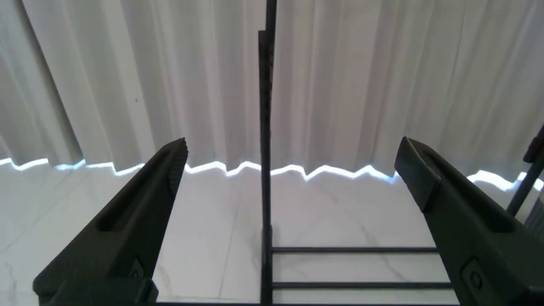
The depth of the surface at (108, 161) exceeds that of the surface at (358, 243) by 12.7 inches.
Comparing the surface at (26, 113) and the surface at (224, 246), the smaller distance from the camera belongs to the surface at (224, 246).
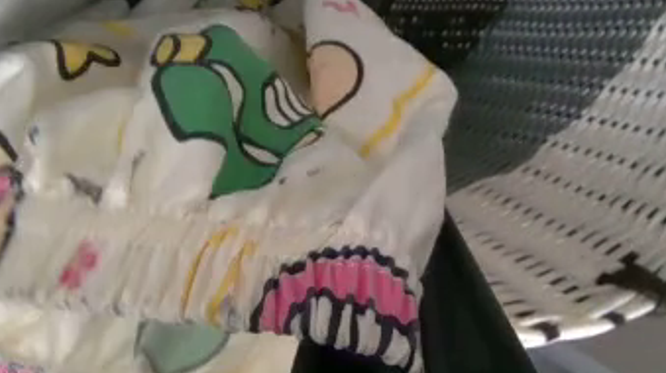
Comparing the surface at (598, 291) and the surface at (519, 108), the smaller distance from the camera belongs to the surface at (598, 291).
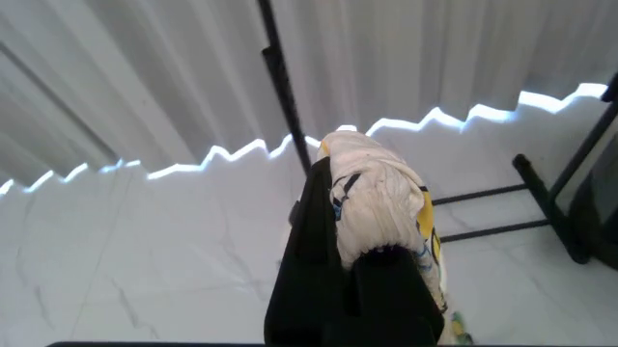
Comparing the surface at (233, 46) and the surface at (567, 103), the smaller distance from the camera belongs to the surface at (233, 46).
